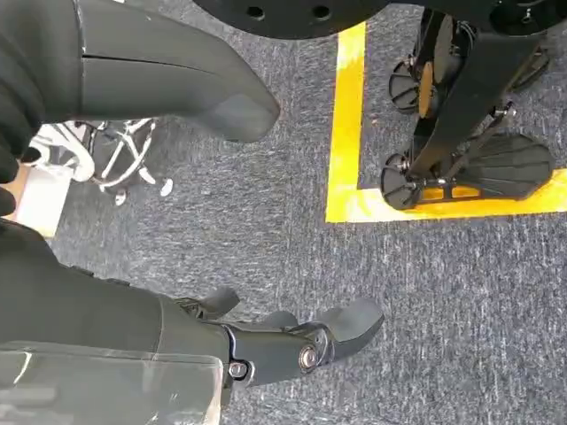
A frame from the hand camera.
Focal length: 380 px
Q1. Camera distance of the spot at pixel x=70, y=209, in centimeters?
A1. 133.2 centimeters

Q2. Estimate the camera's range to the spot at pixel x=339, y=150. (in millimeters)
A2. 755 millimeters

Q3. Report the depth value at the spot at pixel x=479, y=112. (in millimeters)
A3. 376 millimeters

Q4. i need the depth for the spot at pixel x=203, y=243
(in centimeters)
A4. 90.0 centimeters

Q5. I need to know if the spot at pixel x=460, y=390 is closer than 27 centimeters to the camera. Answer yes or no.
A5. No

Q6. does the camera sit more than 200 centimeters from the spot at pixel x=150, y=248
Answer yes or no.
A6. No

